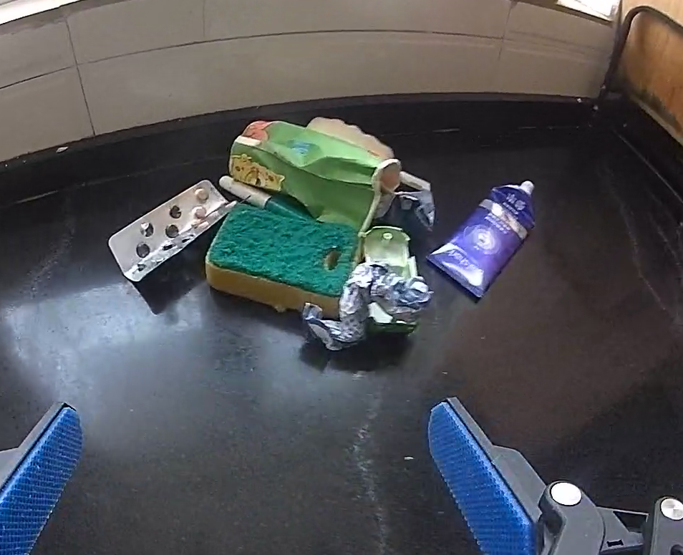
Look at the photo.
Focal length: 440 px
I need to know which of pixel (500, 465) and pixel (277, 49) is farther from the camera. pixel (277, 49)
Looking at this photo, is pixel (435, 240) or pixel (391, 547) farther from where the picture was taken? pixel (435, 240)
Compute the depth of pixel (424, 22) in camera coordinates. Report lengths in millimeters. 389 mm
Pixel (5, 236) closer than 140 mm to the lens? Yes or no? no
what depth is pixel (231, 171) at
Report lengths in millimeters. 347 mm
